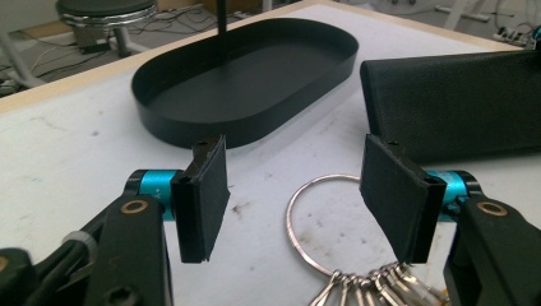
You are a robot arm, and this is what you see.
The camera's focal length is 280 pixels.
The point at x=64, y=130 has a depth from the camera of 24.9 centimetres.
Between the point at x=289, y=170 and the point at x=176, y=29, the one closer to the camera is the point at x=289, y=170.
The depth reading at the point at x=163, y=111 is 27.6 centimetres.
